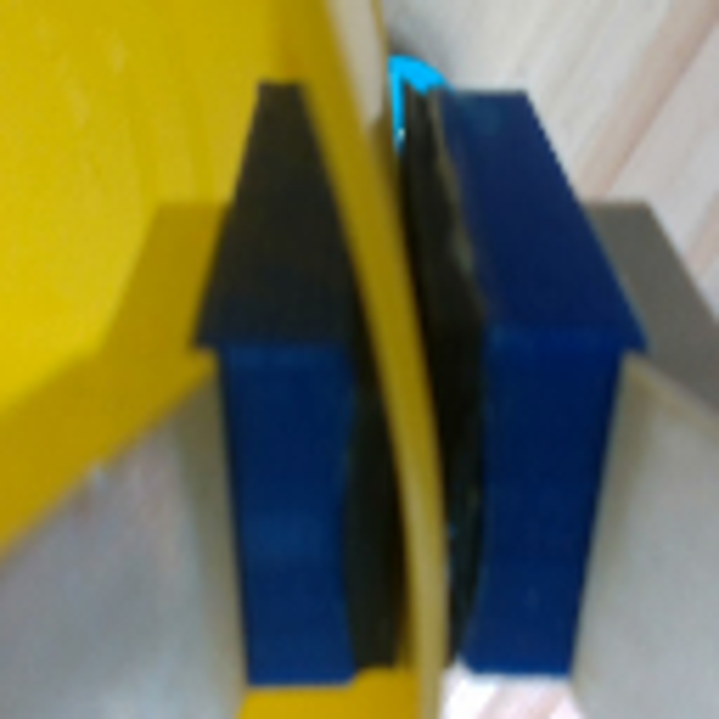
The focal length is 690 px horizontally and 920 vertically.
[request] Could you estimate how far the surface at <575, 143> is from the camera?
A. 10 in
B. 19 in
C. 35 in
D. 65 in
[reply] B. 19 in
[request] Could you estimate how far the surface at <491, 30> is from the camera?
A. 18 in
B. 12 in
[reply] A. 18 in
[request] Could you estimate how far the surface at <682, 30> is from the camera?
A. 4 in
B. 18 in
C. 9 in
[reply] B. 18 in
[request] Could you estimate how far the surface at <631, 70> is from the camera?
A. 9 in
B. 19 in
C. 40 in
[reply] B. 19 in
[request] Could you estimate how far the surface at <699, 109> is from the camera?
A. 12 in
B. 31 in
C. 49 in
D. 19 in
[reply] D. 19 in
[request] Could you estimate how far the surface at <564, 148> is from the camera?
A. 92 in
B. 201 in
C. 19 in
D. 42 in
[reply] C. 19 in
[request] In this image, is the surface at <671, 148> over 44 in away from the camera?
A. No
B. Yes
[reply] A. No
